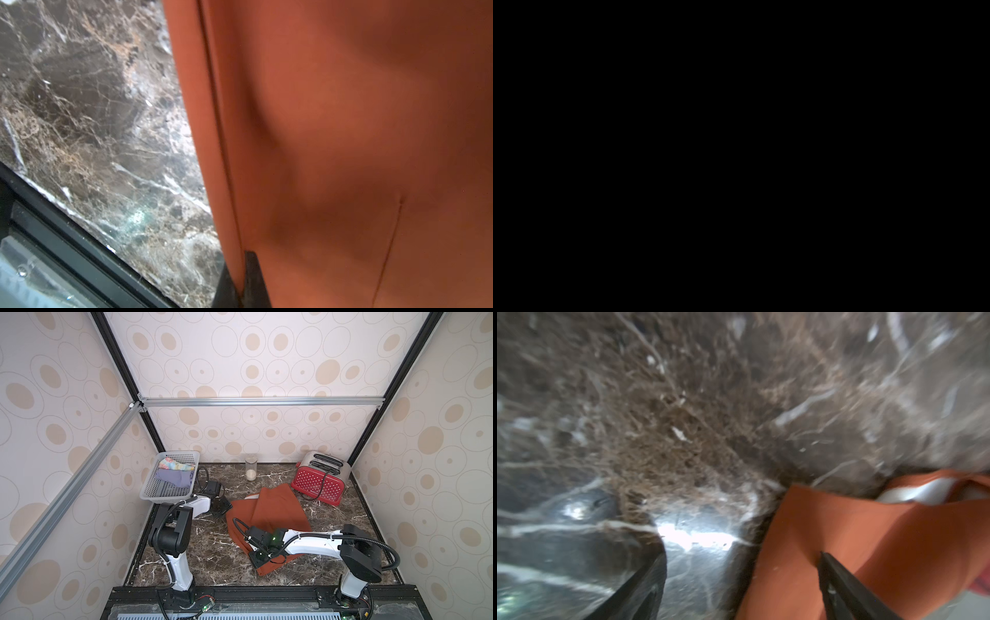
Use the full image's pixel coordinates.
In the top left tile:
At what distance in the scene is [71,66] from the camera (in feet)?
0.370

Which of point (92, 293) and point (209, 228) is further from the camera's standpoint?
point (92, 293)

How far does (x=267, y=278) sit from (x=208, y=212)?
0.053m

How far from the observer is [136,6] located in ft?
0.316

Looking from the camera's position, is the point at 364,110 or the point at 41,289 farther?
the point at 41,289

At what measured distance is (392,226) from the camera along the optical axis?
9.9 cm

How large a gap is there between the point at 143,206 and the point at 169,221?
0.020m

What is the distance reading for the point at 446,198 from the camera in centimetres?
9.1

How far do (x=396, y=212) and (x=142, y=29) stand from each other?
152 mm

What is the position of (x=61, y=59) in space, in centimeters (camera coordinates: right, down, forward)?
(-11.1, -5.2, 11.3)

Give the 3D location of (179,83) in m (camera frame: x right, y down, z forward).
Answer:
(-0.035, -0.035, 0.102)

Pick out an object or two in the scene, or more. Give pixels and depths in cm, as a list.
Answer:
- black rail [52,239]: 15.5 cm

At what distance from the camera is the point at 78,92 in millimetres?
117

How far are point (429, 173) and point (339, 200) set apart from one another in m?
0.039

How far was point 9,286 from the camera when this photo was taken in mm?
182

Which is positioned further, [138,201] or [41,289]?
[41,289]

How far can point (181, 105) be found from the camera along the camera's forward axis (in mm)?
105

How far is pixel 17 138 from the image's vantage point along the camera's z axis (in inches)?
5.41
